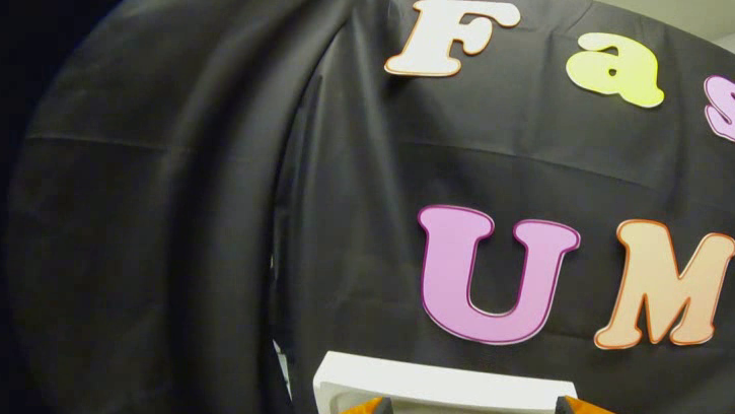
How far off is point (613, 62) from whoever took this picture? Estimated at 49.2 cm.
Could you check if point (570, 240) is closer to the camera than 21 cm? No
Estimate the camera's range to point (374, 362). It's roughly 22.2 cm from the lens.
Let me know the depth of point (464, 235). It's 56.6 cm away.
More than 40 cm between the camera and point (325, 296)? Yes
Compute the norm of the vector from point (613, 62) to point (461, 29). Around 34.7 cm.
